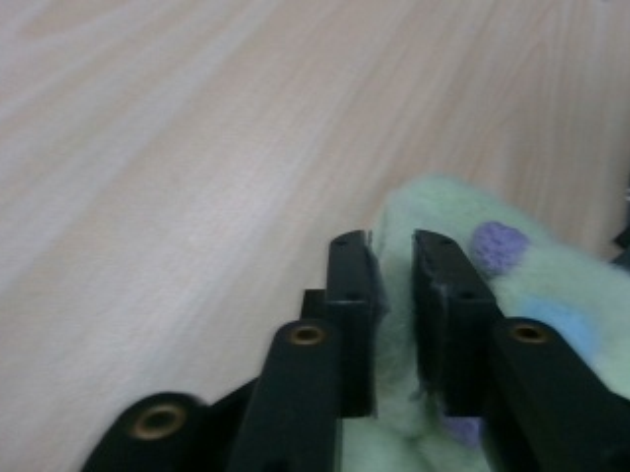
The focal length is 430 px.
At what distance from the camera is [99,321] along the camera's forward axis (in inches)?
5.28

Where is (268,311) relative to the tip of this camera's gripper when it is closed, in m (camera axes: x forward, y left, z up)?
(0.031, 0.036, -0.017)

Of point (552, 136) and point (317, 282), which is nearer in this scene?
point (317, 282)

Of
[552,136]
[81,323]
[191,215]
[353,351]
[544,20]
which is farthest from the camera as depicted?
[544,20]

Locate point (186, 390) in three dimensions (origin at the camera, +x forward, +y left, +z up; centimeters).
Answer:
(12.9, 3.7, -4.5)

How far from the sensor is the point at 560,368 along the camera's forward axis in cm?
5.7

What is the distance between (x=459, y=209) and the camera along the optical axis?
0.13 meters

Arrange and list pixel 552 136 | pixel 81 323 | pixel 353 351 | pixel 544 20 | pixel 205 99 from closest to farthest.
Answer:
pixel 353 351, pixel 81 323, pixel 205 99, pixel 552 136, pixel 544 20

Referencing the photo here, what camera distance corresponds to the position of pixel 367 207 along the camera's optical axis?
16.7cm

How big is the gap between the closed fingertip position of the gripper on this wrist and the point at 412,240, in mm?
8

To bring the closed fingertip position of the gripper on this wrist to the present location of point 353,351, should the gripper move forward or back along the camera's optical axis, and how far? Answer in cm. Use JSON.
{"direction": "back", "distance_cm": 3.4}

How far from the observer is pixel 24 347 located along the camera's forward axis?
0.13 metres

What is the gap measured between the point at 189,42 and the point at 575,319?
0.594 ft

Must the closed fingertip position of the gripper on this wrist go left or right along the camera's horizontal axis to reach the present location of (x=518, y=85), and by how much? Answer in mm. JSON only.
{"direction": "right", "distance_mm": 87}

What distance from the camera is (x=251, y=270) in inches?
5.85

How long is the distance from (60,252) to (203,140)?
62 mm

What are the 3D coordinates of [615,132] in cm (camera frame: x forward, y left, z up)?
(21.2, -16.0, 5.5)

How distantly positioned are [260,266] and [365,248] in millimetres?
57

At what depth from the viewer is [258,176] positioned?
0.17m

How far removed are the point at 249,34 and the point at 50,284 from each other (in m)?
0.13

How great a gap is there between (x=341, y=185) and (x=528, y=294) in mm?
92

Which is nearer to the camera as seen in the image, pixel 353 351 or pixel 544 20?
pixel 353 351

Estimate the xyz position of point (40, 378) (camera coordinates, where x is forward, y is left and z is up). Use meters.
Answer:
(0.125, 0.075, -0.039)

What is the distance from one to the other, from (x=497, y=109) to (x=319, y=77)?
0.294 feet

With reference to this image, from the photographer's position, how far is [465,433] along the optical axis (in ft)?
0.29

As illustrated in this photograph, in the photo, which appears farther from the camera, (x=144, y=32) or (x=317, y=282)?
(x=144, y=32)

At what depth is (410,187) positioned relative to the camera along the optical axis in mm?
143
